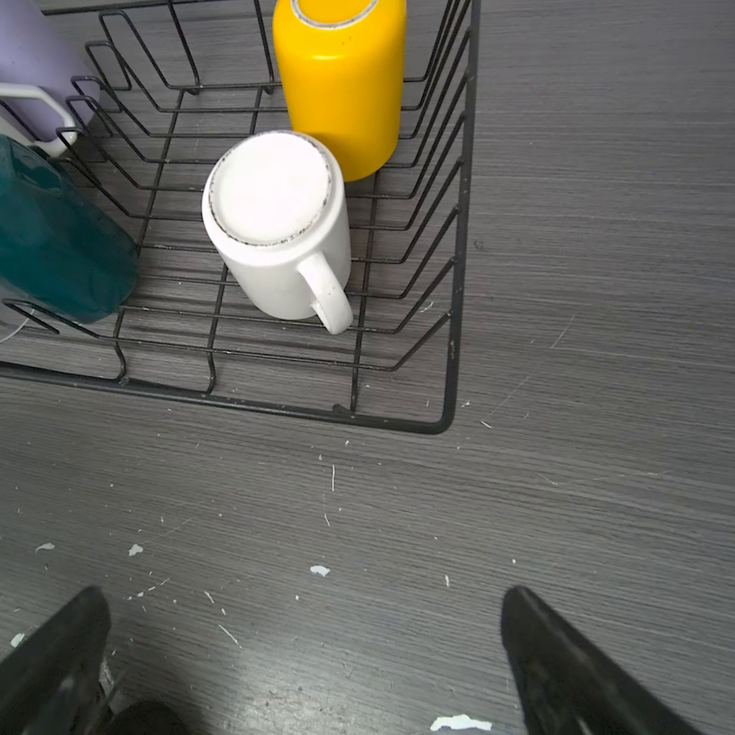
[request] Where is the teal mug at <16, 220> relative to my fingertips, in my own frame, in inches? A rough figure will do. Tell me briefly.
[reply] Shift 7 inches to the left, 2 inches up and 7 inches forward.
[request] how much left or right till im lined up with the plain white mug at <274, 192>
(in inches) A rough figure will do. Tell me briefly.
[reply] Something like 1 inch to the left.
[request] Determine if the end effector, advanced 20 inches along its pointing direction, would still be short of the yellow mug at <339, 39>. Answer yes or no.
[reply] no
[request] I'm aiming for the yellow mug at <339, 39>: left or right from here? Tell me briefly.
[reply] The answer is right.
[request] how far forward must the claw go to be level with the plain white mug at <274, 192>
(in inches) A rough figure will do. Tell me briefly.
[reply] Still 7 inches.
[request] To line the tool tip up with the yellow mug at <339, 39>, do you move up or down in the image? Tell me briefly.
[reply] Move up in the image.
